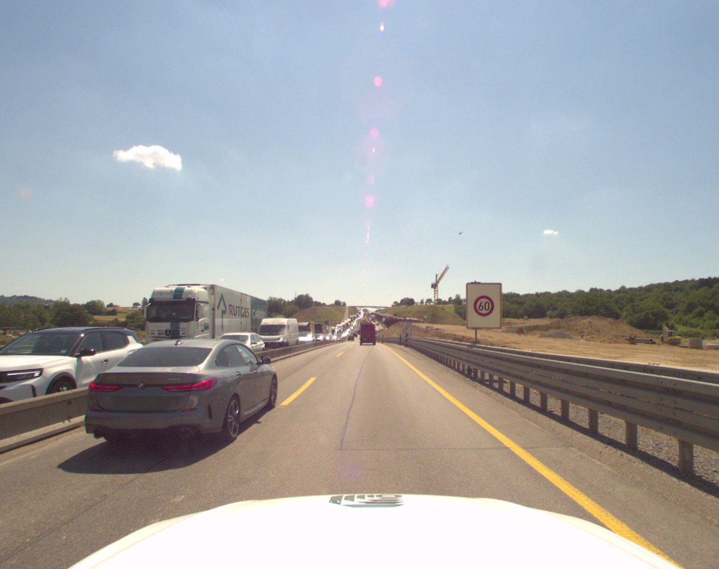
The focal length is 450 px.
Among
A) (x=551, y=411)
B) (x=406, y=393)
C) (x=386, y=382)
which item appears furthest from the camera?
(x=386, y=382)

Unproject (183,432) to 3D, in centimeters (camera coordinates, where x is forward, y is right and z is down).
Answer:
(465, -189, 157)

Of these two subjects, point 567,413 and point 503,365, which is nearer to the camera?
point 567,413

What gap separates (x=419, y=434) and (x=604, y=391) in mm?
2611

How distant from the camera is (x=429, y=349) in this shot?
2663 centimetres

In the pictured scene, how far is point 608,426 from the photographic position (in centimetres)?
719

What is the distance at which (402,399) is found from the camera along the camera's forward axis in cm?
964

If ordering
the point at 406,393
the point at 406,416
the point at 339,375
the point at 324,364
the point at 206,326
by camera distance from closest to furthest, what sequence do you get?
the point at 406,416, the point at 406,393, the point at 339,375, the point at 324,364, the point at 206,326

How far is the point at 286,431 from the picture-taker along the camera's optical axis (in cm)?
665

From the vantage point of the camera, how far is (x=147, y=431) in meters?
4.41

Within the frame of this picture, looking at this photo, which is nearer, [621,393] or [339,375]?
[621,393]

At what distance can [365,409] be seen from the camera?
8499mm

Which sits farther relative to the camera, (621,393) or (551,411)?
(551,411)

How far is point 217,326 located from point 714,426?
23547 mm

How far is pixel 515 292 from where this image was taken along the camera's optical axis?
15762 mm

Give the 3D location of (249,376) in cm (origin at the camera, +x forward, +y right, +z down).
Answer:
(691, -173, 142)

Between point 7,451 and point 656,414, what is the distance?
7977mm

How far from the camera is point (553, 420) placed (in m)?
7.51

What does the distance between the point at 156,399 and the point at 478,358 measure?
10.7 m

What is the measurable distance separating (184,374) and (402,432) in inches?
127

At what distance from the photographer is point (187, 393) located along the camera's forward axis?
4.77m

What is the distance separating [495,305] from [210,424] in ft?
41.0

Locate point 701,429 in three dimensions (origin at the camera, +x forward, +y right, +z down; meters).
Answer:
(4.36, 3.44, 1.43)
